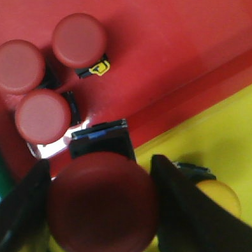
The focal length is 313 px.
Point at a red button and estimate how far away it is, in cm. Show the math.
Location: (104, 202)
Edge pixels: (47, 204), (157, 204)
Size in pixels = 157 - 47 = 110 px
Actual size ≈ 3.3 cm
Depth = focal length · actual size / size in pixels = 313 · 3.3 / 110 = 9.4 cm
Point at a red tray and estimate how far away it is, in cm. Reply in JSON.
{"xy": [183, 21], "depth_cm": 29.1}
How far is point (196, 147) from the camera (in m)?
0.289
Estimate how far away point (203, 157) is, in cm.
28.8
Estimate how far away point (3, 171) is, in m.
0.230
